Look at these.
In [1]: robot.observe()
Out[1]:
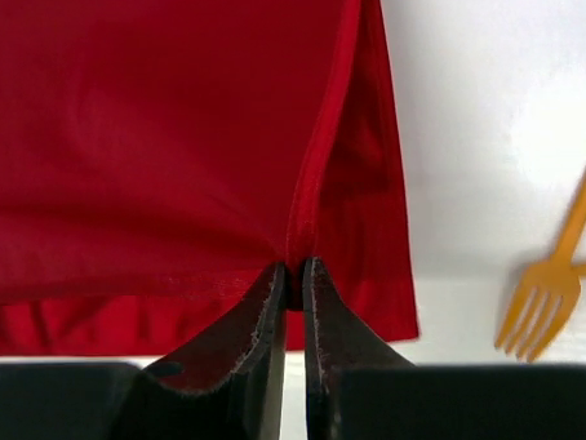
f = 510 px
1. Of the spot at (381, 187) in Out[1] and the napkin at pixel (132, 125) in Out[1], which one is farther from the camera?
the napkin at pixel (132, 125) in Out[1]
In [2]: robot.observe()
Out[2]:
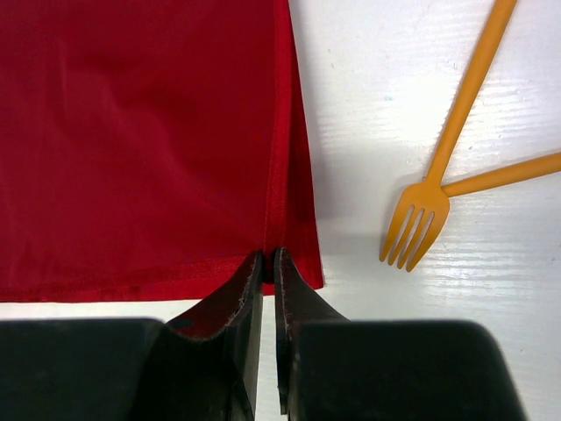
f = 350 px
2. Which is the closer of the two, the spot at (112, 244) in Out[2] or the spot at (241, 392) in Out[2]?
the spot at (241, 392) in Out[2]
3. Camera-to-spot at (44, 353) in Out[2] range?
0.032 m
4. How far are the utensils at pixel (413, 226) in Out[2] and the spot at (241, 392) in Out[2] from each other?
0.131 m
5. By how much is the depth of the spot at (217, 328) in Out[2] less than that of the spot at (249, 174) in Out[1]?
0.189 m
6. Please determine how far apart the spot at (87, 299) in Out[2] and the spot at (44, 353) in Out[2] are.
0.255 m
